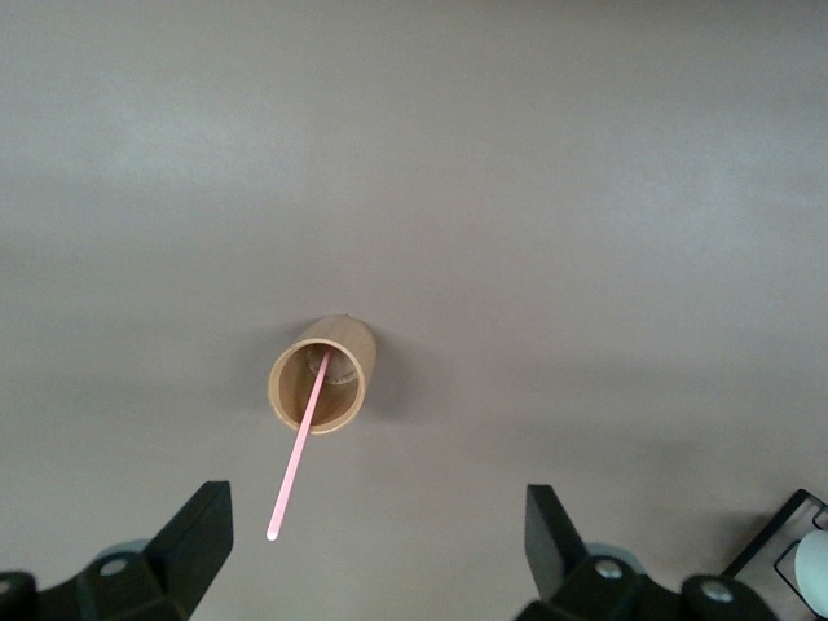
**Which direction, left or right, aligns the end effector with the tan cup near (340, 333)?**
left

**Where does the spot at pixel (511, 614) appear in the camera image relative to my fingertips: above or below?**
below

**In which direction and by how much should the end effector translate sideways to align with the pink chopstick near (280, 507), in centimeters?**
8.6 left

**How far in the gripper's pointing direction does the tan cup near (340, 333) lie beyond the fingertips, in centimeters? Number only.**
28.7

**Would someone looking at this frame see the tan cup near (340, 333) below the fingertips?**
no

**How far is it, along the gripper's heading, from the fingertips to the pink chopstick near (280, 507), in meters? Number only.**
0.183

